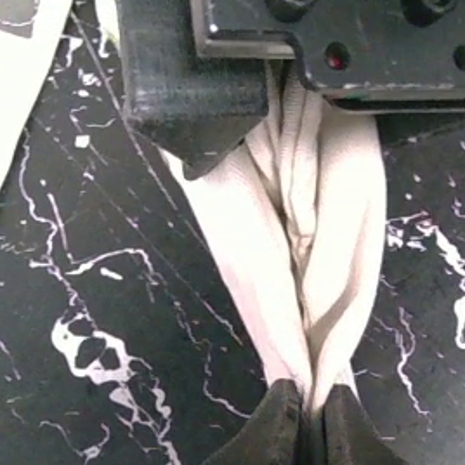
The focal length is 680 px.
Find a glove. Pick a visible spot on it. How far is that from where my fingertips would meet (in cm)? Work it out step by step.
Where the fingertips would meet: at (313, 398), depth ≈ 14.9 cm
Glove: at (288, 212), depth ≈ 15.1 cm
Ahead = object depth - fingertip depth = 15.1 - 14.9 = 0.2 cm
Right of the fingertips ≈ -0.5 cm
Down from the fingertips ≈ -4.1 cm
Straight-line distance = √(ahead² + right² + down²) = √(0.2² + (-0.5)² + (-4.1)²) = 4.1 cm
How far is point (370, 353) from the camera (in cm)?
27.5
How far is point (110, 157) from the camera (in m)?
0.308
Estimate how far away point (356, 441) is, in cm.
10.5
